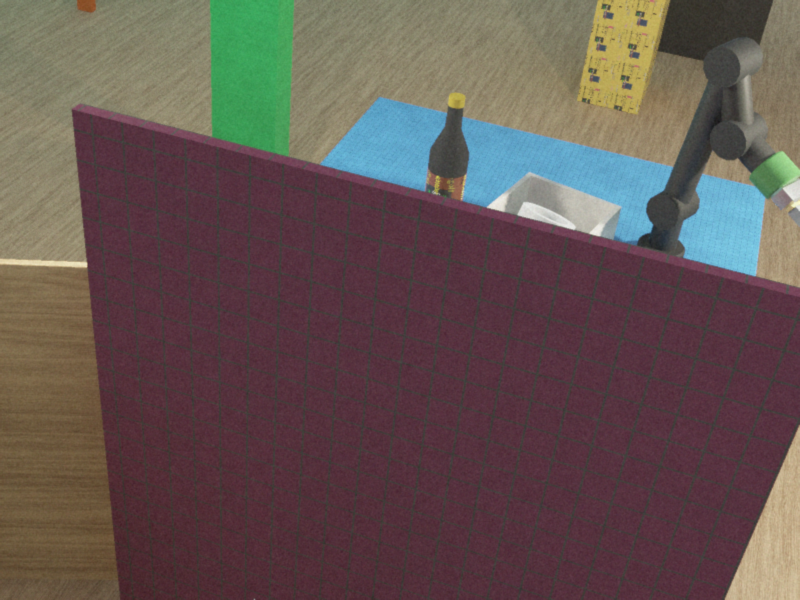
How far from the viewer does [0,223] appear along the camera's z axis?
313.7 centimetres

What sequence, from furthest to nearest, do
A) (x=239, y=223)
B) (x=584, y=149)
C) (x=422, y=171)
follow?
(x=584, y=149) → (x=422, y=171) → (x=239, y=223)

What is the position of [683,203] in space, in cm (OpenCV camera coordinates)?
(53.9, -18.3, 201.4)

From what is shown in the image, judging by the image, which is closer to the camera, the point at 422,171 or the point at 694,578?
the point at 694,578

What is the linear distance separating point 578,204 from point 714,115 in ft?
1.029

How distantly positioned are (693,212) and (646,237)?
4.35 inches

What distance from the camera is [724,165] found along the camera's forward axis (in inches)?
152.41

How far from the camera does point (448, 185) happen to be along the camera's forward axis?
2.007 metres

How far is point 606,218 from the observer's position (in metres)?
1.992

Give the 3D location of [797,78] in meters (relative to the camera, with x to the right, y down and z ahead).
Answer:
(1.725, -0.961, 4.596)

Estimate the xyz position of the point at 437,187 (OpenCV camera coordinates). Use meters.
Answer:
(0.071, -0.214, 2.014)

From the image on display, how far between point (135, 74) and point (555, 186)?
242.8 cm

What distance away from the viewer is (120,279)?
1.480 metres

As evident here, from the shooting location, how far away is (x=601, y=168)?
2.407m

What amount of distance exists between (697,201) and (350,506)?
3.082 feet

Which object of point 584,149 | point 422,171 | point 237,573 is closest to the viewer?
point 237,573

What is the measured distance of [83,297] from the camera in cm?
172.7

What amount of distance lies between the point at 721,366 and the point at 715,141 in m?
0.778

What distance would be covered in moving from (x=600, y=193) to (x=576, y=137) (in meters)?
1.685

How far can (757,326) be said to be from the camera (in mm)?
1189

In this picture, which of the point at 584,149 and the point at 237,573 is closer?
the point at 237,573

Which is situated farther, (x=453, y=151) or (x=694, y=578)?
(x=453, y=151)

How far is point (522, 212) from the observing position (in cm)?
194.5
